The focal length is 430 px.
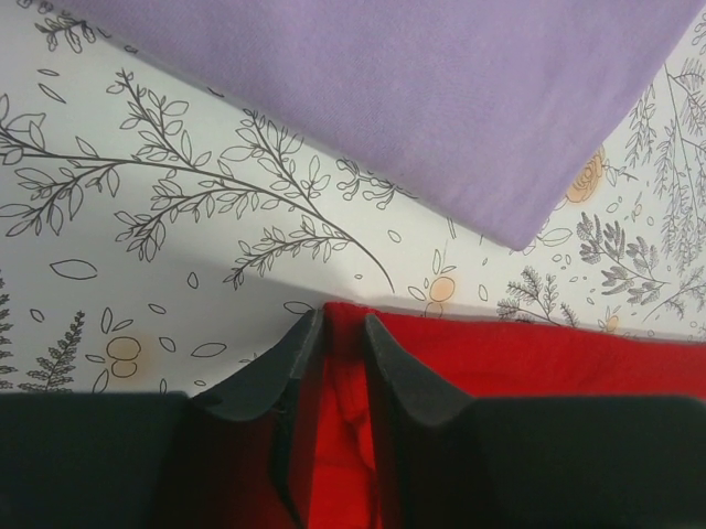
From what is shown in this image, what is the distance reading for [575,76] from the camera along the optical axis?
144 mm

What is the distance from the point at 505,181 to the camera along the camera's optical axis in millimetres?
154

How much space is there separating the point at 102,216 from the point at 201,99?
40mm

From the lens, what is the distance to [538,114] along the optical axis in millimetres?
143

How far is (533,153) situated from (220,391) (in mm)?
132

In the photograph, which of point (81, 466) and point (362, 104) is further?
point (362, 104)

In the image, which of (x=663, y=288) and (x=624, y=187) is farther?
(x=663, y=288)

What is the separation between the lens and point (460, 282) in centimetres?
18.0

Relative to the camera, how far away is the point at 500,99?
0.13 meters

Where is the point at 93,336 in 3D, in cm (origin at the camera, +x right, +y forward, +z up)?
(-7.0, 12.0, -1.9)

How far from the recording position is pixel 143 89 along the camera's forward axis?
0.352 ft

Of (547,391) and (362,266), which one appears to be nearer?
(362,266)

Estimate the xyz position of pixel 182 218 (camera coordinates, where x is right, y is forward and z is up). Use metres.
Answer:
(-0.045, 0.121, 0.014)

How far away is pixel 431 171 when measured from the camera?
0.441 ft

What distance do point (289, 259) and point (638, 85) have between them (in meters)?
0.14

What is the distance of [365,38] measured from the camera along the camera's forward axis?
10.5cm

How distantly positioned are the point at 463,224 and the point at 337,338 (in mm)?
68

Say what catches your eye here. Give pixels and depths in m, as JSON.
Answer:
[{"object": "lavender shirt", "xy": [441, 99], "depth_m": 0.121}]
